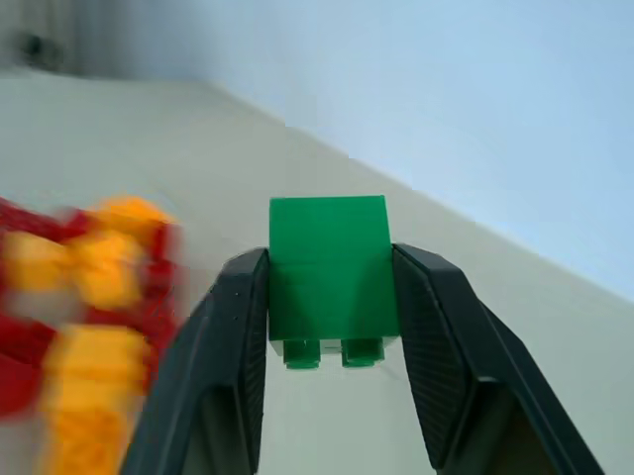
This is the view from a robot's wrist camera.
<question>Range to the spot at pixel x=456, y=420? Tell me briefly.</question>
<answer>Around 0.061 m.</answer>
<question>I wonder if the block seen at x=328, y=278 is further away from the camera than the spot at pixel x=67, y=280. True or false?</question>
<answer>False</answer>
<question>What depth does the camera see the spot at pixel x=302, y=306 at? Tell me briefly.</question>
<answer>Estimated at 0.092 m.</answer>
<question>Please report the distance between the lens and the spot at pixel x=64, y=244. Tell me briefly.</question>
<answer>Roughly 0.274 m.</answer>
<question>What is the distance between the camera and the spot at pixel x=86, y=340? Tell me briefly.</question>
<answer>0.212 m, roughly.</answer>
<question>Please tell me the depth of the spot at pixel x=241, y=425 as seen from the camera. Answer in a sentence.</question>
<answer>It's 0.061 m away.</answer>
